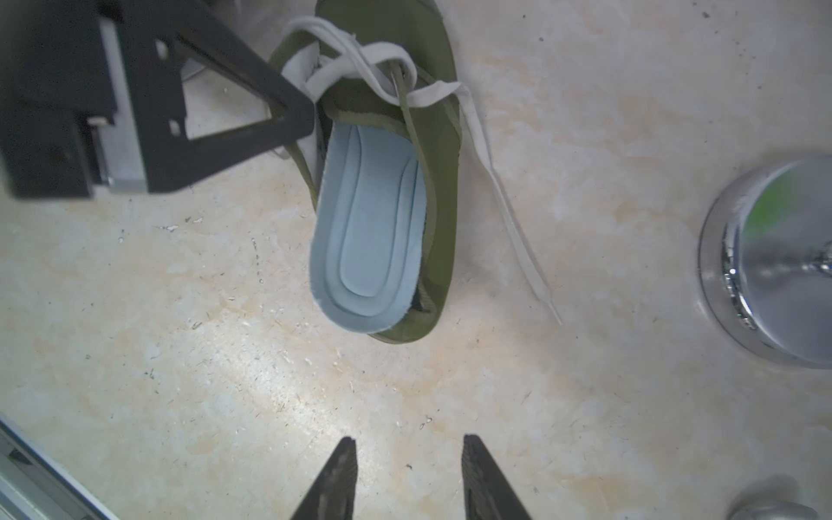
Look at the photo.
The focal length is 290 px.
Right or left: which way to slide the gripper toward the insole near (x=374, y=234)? Left
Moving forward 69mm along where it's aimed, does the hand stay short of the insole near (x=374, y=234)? Yes
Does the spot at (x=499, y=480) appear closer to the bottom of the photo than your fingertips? Yes
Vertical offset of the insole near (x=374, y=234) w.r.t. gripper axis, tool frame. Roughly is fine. 32mm up
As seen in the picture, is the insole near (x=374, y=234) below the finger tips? No
